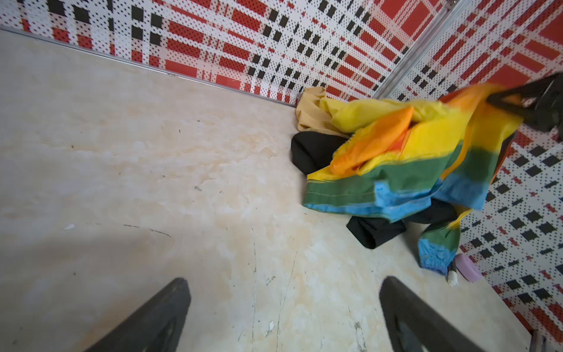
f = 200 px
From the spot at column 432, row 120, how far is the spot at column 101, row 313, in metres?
0.441 metres

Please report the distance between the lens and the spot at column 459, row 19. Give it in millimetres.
594 millimetres

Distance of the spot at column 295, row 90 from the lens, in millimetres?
651 millimetres

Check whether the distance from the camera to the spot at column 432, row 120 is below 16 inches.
yes

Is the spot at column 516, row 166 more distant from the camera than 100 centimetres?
no

